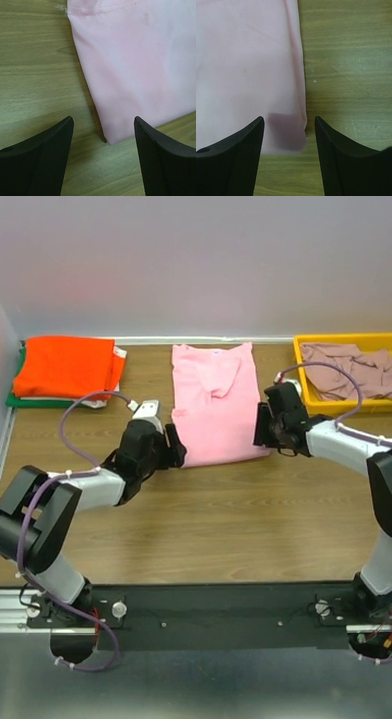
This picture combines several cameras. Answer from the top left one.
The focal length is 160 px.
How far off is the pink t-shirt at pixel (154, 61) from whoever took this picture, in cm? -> 20.1 centimetres.
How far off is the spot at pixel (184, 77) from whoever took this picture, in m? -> 0.211 metres.
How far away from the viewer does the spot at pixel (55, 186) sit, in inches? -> 4.0 inches.
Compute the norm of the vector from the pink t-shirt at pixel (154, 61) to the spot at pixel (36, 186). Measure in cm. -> 18.3 centimetres.
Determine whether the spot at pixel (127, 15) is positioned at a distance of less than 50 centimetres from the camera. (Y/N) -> Y.
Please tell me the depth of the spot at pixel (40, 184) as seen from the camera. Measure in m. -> 0.081 metres.
